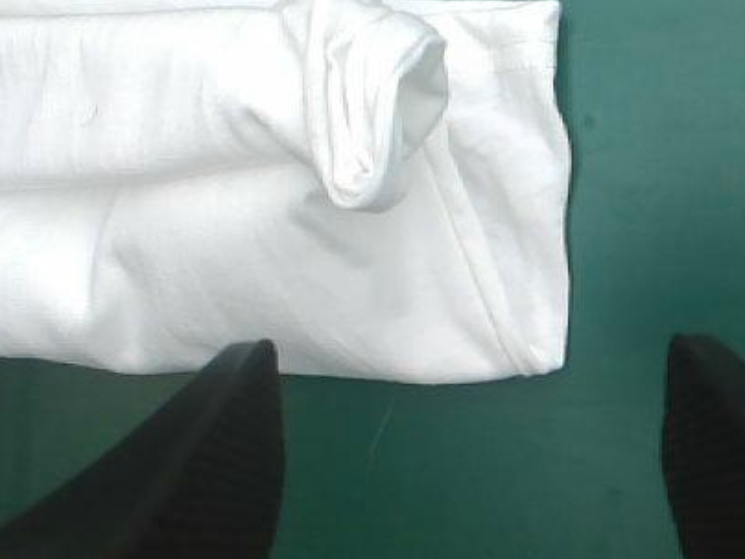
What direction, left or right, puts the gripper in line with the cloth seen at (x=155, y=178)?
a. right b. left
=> b
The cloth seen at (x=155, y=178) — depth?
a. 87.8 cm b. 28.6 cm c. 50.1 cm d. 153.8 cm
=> b
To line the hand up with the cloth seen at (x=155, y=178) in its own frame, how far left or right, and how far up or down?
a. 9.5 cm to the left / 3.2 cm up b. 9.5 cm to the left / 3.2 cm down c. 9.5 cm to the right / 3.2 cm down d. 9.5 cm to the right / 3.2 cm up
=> b
